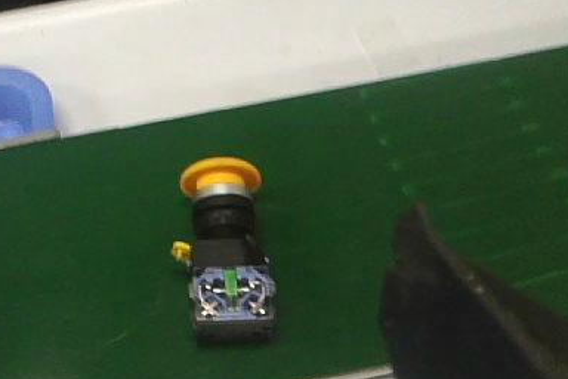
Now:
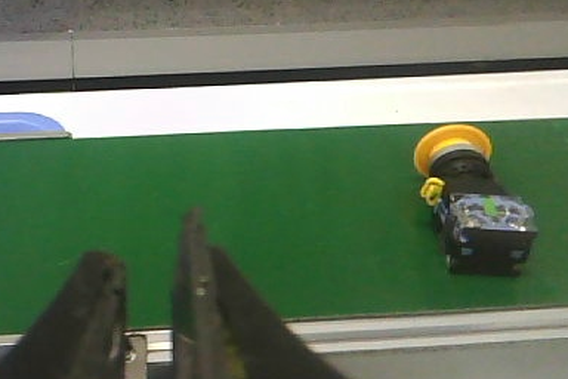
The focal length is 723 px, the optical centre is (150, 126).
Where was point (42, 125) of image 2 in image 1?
[23, 87]
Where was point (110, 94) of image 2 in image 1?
[89, 1]
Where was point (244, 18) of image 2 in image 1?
out of view
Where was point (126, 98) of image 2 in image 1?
[108, 6]
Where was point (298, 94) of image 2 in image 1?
out of view
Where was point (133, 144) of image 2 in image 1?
[130, 133]
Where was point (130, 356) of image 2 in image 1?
out of view
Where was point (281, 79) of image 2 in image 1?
out of view
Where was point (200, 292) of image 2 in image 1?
on the gripper
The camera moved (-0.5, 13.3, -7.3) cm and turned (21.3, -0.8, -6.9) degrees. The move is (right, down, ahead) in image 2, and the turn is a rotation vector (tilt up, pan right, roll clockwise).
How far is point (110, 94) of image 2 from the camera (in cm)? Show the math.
In image 1: (89, 1)
Lens distortion: small
Without the rotation = (89, 1) rotated by (-21.3, 0.8, 6.9) degrees = (98, 266)
Parallax in y = 266 - 94 = 172 px
Pixels from centre = 266 - 126 = 140 px
Depth = (focal length * move down - pixels from centre * move ahead) / parallax = (723 * 13.3 - 140 * (-7.3)) / 172 = (9615.9 - (-1022)) / 172 = 10637.9 / 172 = 61.8 cm
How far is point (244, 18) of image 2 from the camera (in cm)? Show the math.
In image 1: out of view, so can't triangulate
Depth ~ 59.2 cm
